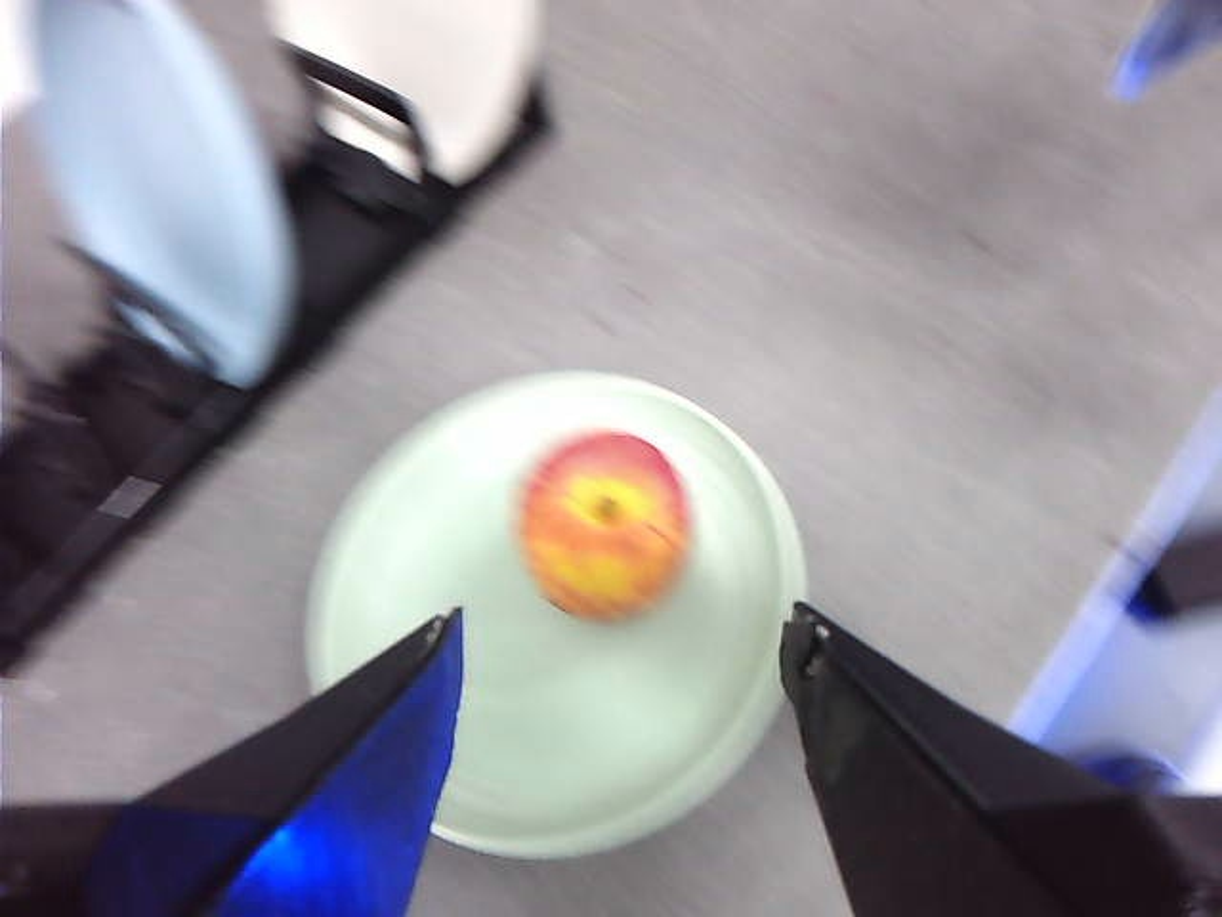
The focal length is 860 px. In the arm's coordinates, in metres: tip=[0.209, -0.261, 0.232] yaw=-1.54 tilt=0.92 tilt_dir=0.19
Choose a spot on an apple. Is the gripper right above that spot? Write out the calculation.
Apple: at (604, 526)
Going straight down, the gripper lands at: (755, 839)
Offset right in the image ~ -0.039 m
Offset up in the image ~ 0.095 m
Image right, in the arm's axes = (cos(yaw), sin(yaw)) = (cos(-1.54), sin(-1.54)) = (0.031, -1.000)
Image up, in the arm's axes = (-sin(yaw), cos(yaw)) = (1.000, 0.031)
Move = offset right * image right + offset up * image up = -0.039 * (0.031, -1.000) + 0.095 * (1.000, 0.031) = (0.094, 0.042) m
Goal = tip + move = (0.209, -0.261) + (0.094, 0.042) = (0.303, -0.219) m
Length of the move = sqrt(0.094**2 + 0.042**2) = 0.103 m
Lined up (within 0.02 m)? 0.103 >= 0.02, so no
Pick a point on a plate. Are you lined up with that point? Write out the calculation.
Plate: at (600, 730)
Going straight down, the gripper lands at: (755, 839)
Offset right in the image ~ -0.057 m
Offset up in the image ~ 0.041 m
Image right, in the arm's axes = (cos(yaw), sin(yaw)) = (cos(-1.54), sin(-1.54)) = (0.031, -1.000)
Image up, in the arm's axes = (-sin(yaw), cos(yaw)) = (1.000, 0.031)
Move = offset right * image right + offset up * image up = -0.057 * (0.031, -1.000) + 0.041 * (1.000, 0.031) = (0.039, 0.058) m
Goal = tip + move = (0.209, -0.261) + (0.039, 0.058) = (0.248, -0.203) m
Length of the move = sqrt(0.039**2 + 0.058**2) = 0.070 m
Lined up (within 0.02 m)? 0.070 >= 0.02, so no
